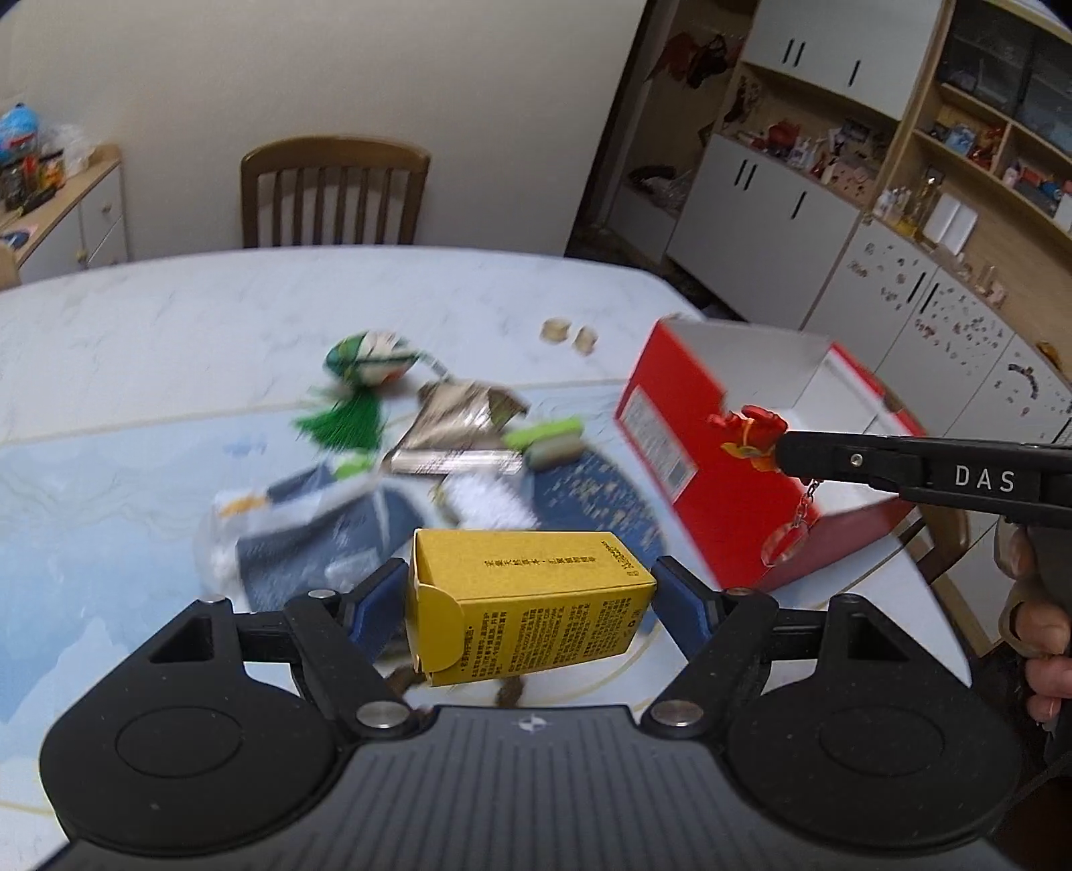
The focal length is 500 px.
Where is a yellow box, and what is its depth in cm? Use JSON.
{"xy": [530, 621], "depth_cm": 12.1}
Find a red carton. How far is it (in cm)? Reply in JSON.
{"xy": [677, 428], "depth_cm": 38.4}
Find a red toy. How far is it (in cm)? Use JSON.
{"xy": [751, 428], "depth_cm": 19.5}
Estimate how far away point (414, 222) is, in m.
1.137
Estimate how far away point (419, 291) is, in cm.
54.6
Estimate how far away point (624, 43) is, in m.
1.047
